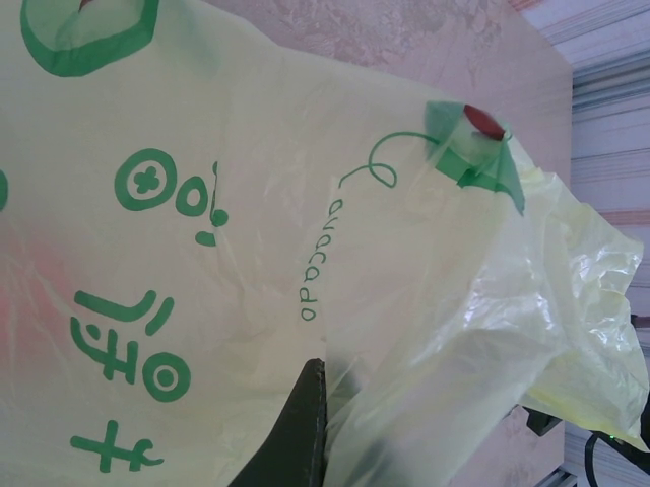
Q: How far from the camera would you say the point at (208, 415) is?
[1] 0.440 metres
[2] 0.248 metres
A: [2] 0.248 metres
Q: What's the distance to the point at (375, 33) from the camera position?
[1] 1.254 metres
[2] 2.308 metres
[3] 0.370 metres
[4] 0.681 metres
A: [3] 0.370 metres
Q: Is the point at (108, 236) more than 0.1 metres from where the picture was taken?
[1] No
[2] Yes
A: [2] Yes
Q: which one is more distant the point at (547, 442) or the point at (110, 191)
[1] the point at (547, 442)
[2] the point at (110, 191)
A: [1] the point at (547, 442)
